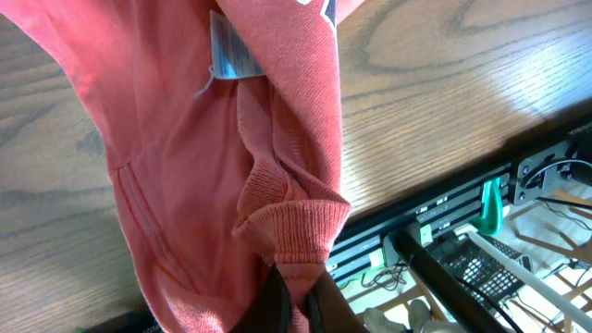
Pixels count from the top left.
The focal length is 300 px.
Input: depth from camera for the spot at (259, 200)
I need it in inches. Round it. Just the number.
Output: 4
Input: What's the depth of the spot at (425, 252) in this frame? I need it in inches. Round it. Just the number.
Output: 12
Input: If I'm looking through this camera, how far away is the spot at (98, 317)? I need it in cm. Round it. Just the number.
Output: 28
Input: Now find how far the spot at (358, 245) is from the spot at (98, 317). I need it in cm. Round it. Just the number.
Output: 26
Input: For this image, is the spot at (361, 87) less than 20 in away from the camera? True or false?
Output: True.
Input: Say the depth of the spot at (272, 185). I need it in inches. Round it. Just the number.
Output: 5
